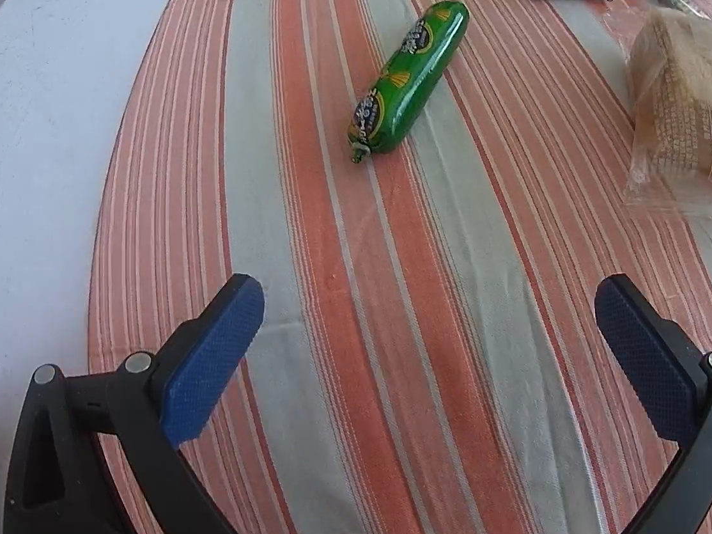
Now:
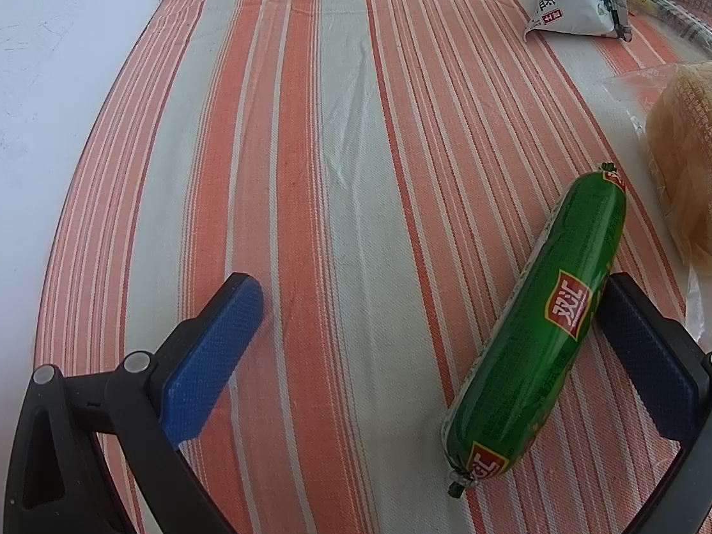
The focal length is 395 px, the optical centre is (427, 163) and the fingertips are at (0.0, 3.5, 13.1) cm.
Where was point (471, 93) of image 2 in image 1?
[498, 39]
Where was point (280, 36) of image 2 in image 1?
out of view
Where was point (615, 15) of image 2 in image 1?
out of view
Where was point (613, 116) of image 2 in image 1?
[603, 55]
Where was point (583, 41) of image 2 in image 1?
[576, 0]
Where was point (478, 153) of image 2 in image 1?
[513, 85]
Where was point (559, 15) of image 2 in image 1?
out of view
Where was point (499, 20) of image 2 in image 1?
out of view
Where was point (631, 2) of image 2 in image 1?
out of view
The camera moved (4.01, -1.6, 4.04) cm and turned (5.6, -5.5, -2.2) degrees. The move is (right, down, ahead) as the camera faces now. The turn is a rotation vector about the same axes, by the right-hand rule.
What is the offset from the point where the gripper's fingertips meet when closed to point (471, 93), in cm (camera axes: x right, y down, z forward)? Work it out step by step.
Same point in image 1: (498, 39)
Lens distortion: small
Without the rotation = (498, 39) rotated by (-5.6, 5.5, 2.2) degrees = (540, 82)
Shift in x = 540 - 471 = 69 px
Pixels from centre = 540 - 427 = 113 px
Depth = (focal length · move right - pixels from centre · move ahead) / shift = (395 · 4.01 - 113 · 4.04) / 69 = (1583.95 - 456.52) / 69 = 1127.43 / 69 = 16.3 cm
Right of the camera = (x - centre x) · depth / focal length = (471 - 427) · 16.3 / 395 = 1.8 cm
Down from the camera = (y - centre y) · depth / focal length = (93 - 163) · 16.3 / 395 = -2.9 cm
From the fingertips = (right, down, depth) - fingertips = (1.8, -2.9, 16.3) - (0.0, 3.5, 13.1) = (1.8, -6.4, 3.2) cm
Between the fingers? no
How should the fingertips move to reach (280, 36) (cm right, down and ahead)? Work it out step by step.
Same point in image 1: out of view, so can't triangulate
Estimated depth ≈ 18.4 cm
Right of the camera ≈ -7.5 cm
Down from the camera ≈ -6.5 cm
From the fingertips = (right, down, depth) - fingertips = (-7.5, -6.5, 18.4) - (0.0, 3.5, 13.1) = (-7.5, -10.0, 5.3) cm
Between the fingers? no
